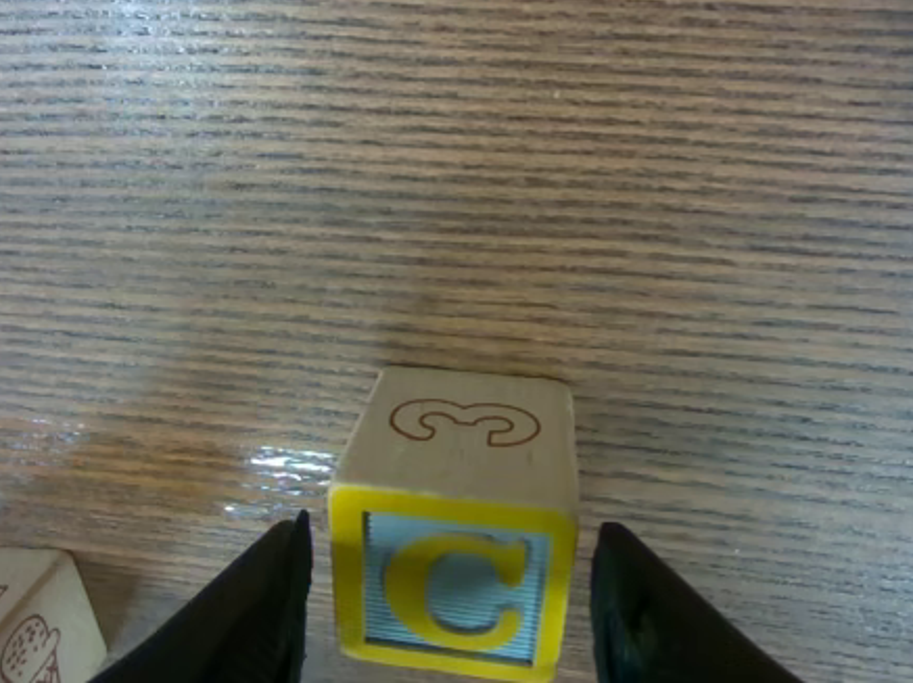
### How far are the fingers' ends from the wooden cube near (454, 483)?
Looks like 1.9 centimetres.

